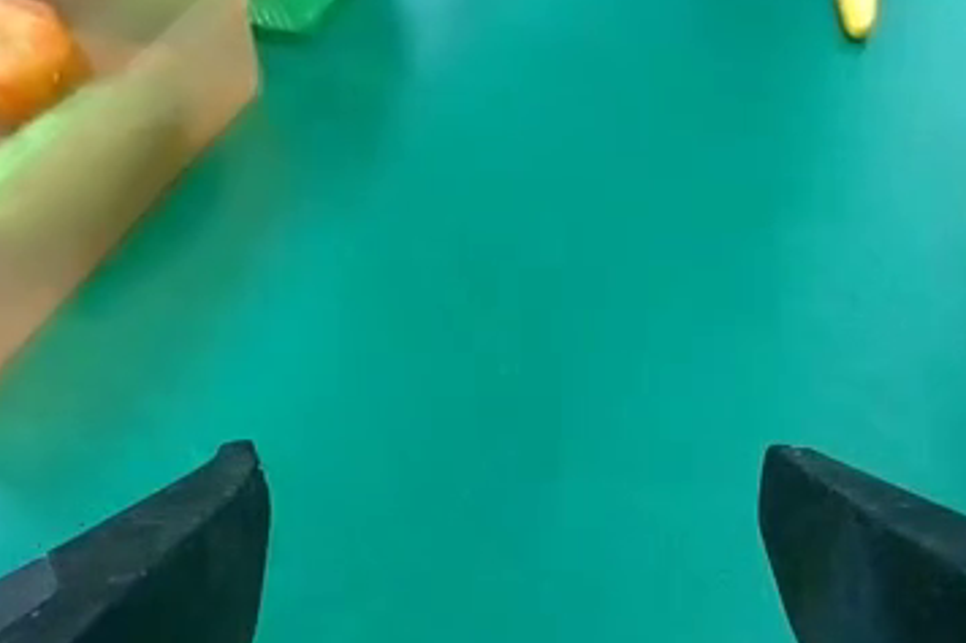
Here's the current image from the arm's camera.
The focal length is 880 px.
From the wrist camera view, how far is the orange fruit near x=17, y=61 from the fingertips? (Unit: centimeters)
41.4
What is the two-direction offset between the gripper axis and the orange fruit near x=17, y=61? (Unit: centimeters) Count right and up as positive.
-21.8, 3.3
